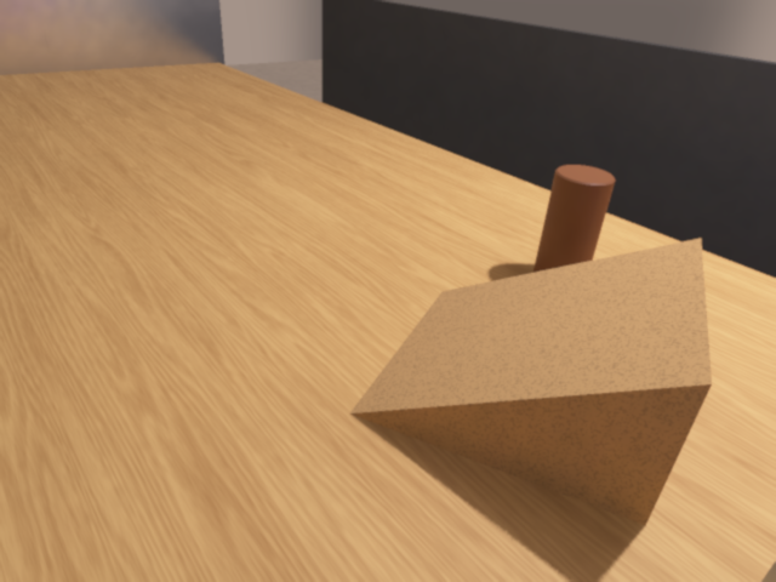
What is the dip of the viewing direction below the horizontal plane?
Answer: 31°
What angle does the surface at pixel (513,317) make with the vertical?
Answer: 61°
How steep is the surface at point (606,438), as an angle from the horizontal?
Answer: 90°
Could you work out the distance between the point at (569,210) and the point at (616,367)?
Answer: 17.0 cm
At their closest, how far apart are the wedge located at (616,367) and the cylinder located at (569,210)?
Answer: 4.6 cm
